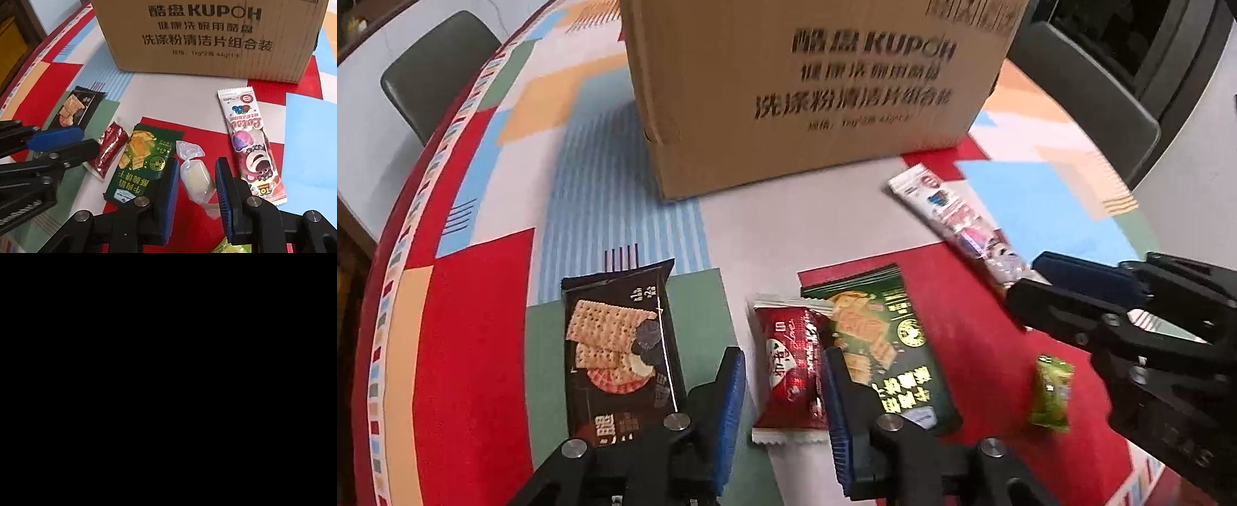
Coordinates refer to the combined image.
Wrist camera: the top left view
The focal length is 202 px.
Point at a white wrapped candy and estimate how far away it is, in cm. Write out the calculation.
Pixel: (196, 178)
Opposite edges: (183, 184), (210, 175)
Size in pixels = sqrt((210 - 183)^2 + (184 - 175)^2) = 28 px
True size: about 1.7 cm
Distance from the camera = focal length * true size / size in pixels = 202 * 1.7 / 28 = 12.3 cm
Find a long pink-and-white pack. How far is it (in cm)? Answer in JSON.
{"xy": [246, 139], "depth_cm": 18.0}
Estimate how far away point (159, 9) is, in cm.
17.0
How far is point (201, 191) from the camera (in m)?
0.108
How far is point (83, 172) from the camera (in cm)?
18.3
